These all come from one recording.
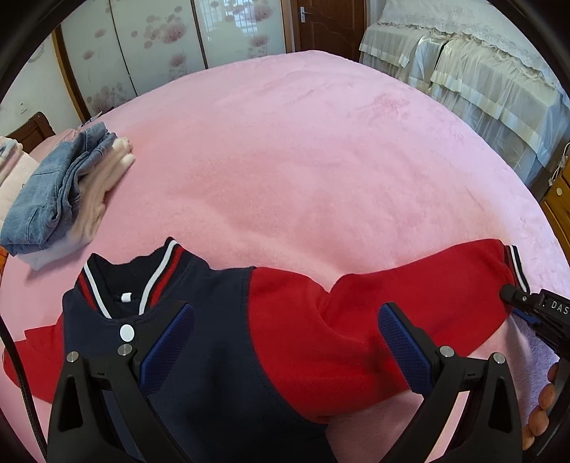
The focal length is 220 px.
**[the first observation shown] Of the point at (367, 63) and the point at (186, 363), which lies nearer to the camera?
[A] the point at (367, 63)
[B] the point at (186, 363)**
B

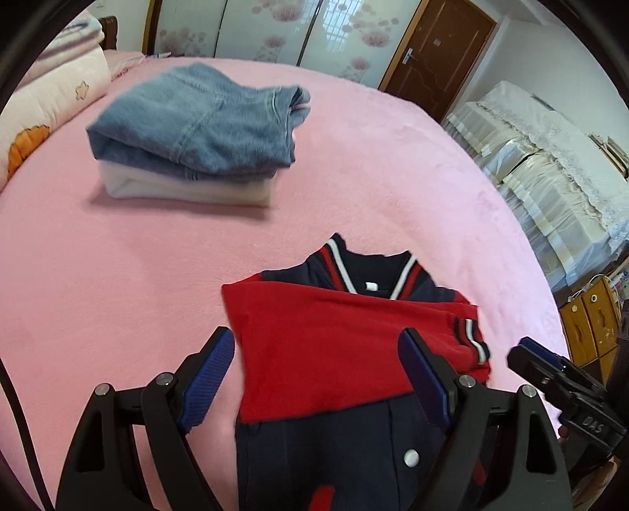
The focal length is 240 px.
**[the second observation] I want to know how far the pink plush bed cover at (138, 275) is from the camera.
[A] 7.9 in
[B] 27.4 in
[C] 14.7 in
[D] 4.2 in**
A

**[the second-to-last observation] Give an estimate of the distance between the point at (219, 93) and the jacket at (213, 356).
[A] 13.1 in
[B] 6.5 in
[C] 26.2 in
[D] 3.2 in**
C

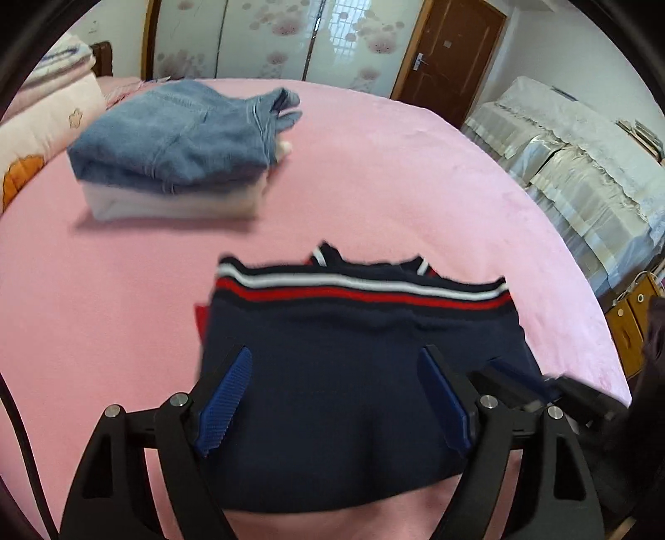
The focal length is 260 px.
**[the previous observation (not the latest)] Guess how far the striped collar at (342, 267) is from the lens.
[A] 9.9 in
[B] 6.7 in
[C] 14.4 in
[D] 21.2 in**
A

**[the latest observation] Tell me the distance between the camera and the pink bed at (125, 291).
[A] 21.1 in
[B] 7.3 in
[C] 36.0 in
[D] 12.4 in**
B

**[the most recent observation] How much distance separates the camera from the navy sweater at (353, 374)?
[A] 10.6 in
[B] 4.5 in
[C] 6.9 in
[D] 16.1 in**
C

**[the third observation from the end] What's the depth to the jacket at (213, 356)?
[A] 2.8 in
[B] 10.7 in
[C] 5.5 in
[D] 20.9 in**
C

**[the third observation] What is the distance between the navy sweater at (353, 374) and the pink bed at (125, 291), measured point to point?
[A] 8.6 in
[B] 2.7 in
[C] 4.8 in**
A

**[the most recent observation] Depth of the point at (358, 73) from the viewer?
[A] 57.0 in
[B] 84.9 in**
A

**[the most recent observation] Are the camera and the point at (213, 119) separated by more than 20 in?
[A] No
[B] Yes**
A

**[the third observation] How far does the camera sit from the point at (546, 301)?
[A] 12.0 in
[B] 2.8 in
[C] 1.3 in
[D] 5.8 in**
A

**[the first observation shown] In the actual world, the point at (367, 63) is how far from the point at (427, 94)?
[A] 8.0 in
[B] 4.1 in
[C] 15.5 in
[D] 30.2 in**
D

